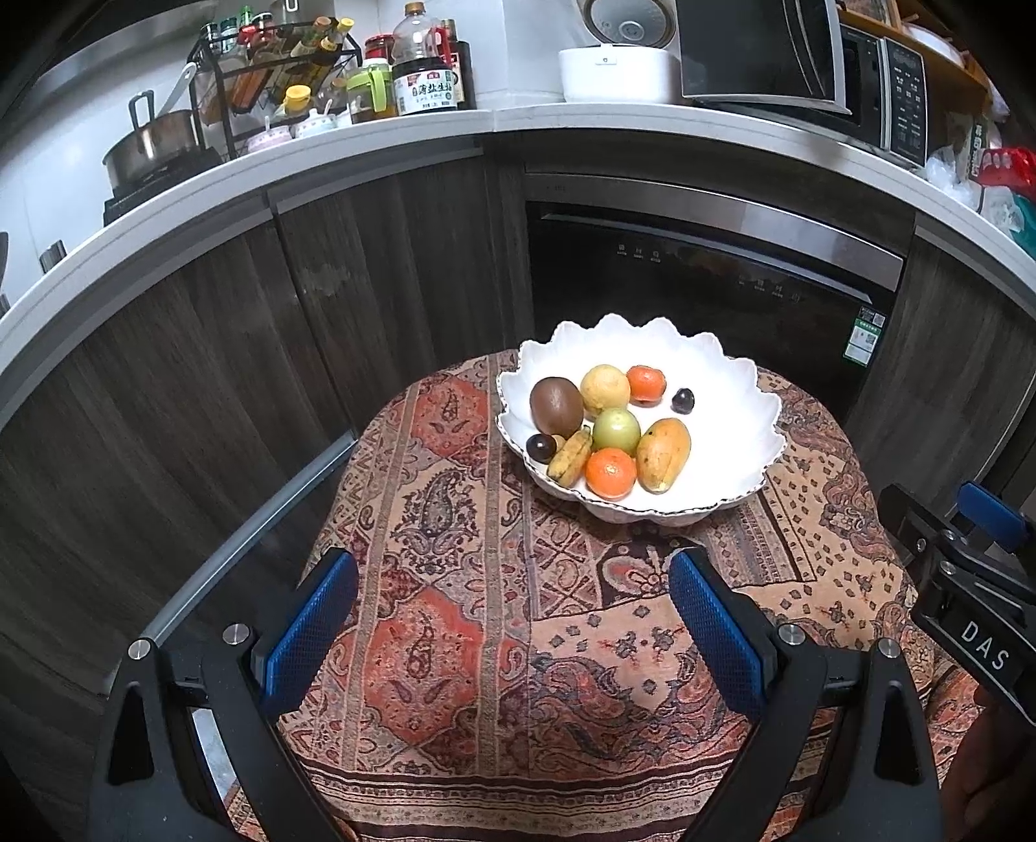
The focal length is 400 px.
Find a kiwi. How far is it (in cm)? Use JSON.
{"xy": [556, 405], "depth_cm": 38.2}
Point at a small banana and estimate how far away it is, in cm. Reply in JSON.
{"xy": [570, 458], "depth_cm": 33.7}
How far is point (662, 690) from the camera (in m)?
0.230
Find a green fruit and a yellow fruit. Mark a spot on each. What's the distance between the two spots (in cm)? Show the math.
Green fruit: at (616, 430), depth ≈ 36.2 cm
Yellow fruit: at (605, 386), depth ≈ 39.1 cm
Offset in the image plane ≈ 4.4 cm
Depth offset = 39.1 - 36.2 = 2.9 cm
Distance = sqrt(offset in the image plane^2 + depth offset^2) = sqrt(4.4^2 + 2.9^2) = 5.3 cm
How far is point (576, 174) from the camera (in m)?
0.504
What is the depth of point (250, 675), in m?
0.054
